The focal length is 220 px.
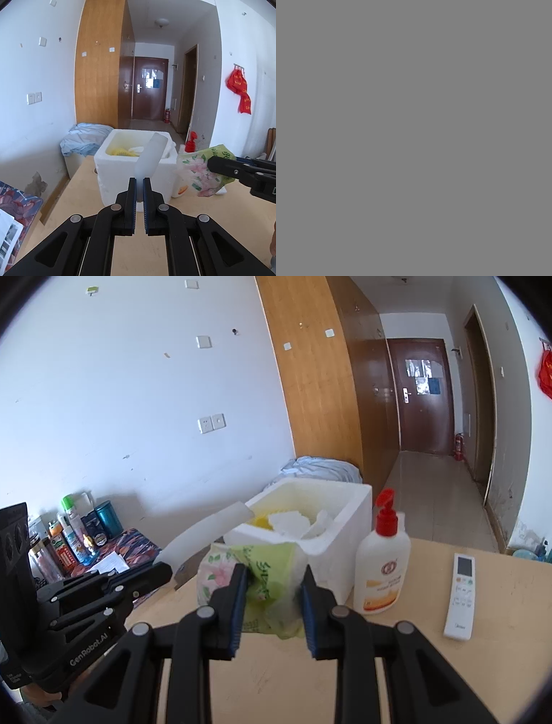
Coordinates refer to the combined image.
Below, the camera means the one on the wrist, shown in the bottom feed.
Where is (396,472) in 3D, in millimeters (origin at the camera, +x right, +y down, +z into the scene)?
(1586, -380, 2588)

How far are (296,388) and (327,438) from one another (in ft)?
1.537

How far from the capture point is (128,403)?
78.0cm

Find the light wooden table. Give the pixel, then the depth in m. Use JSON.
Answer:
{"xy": [272, 671], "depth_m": 0.235}

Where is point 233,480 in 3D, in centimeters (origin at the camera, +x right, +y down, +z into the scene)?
(-26.5, -12.2, 135.3)

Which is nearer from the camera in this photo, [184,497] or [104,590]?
[104,590]

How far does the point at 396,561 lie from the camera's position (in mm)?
239

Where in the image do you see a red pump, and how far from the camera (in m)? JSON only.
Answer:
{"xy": [387, 524], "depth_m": 0.229}

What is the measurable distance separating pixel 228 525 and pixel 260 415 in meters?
1.443

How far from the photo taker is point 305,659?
0.244 m

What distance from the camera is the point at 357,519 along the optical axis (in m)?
0.277

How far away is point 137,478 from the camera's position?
0.880 m

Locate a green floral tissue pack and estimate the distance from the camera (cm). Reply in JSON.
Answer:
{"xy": [257, 575], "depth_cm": 10.8}

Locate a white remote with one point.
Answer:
(460, 597)

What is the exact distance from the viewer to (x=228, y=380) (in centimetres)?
121.4

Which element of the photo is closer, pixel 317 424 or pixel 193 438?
pixel 193 438

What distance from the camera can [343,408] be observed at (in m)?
1.434

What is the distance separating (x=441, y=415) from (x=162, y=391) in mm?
3858

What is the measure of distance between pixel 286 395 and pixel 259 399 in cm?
30.8

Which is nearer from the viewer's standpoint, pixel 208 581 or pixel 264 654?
pixel 208 581

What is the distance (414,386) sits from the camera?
2.763 meters
